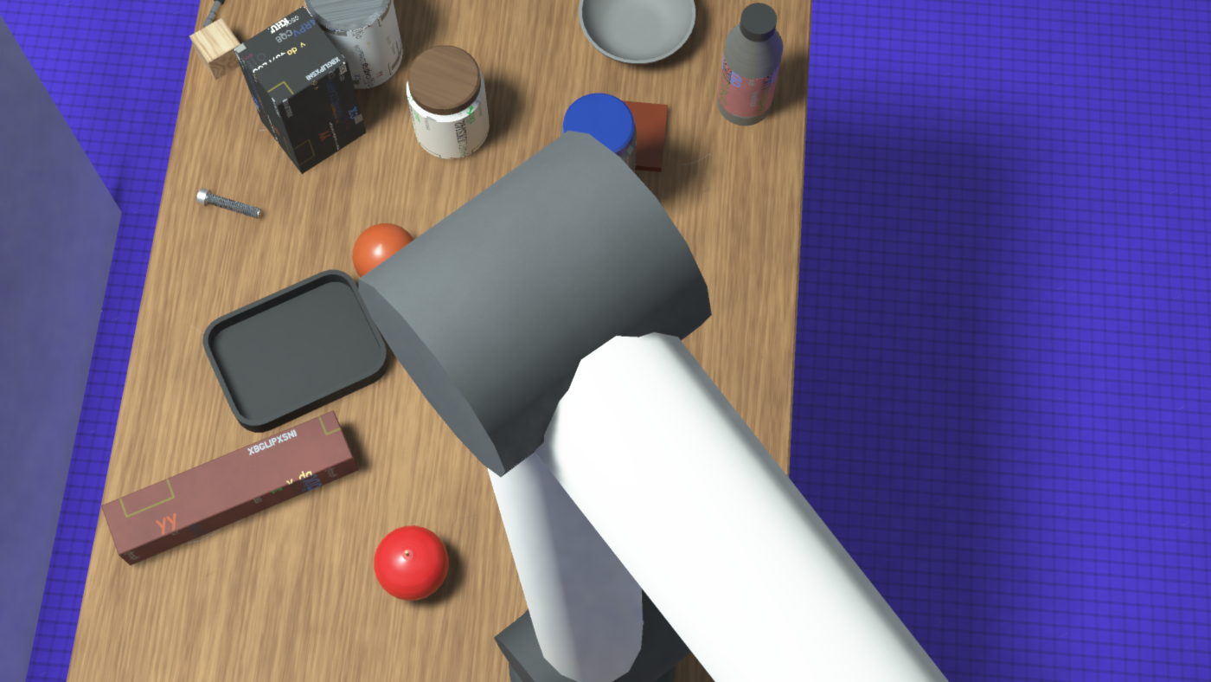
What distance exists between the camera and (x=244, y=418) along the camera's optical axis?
4.625 feet

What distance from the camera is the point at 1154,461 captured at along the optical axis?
2124 mm

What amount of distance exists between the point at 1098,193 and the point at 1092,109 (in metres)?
0.126

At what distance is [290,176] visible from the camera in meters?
1.511

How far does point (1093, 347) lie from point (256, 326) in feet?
3.858

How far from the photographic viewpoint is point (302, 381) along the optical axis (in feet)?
4.723

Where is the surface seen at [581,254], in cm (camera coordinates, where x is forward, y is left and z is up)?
(66.2, 0.9, 3.4)

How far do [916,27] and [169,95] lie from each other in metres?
1.028

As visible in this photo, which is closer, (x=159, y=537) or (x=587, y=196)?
(x=587, y=196)

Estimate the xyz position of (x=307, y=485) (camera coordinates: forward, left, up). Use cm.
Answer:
(139.3, 24.6, -11.9)

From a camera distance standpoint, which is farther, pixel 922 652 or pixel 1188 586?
pixel 1188 586

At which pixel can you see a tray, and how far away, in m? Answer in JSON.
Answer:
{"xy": [295, 350], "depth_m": 1.449}

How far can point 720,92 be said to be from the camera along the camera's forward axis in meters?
1.513

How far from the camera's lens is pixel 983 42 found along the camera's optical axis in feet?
7.655

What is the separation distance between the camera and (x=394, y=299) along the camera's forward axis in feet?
2.163

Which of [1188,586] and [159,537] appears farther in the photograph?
[1188,586]

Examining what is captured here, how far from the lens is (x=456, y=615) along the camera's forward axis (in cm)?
137.3

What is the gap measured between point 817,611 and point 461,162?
35.96 inches

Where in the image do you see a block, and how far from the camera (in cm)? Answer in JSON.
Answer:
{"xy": [216, 48], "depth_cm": 151.8}
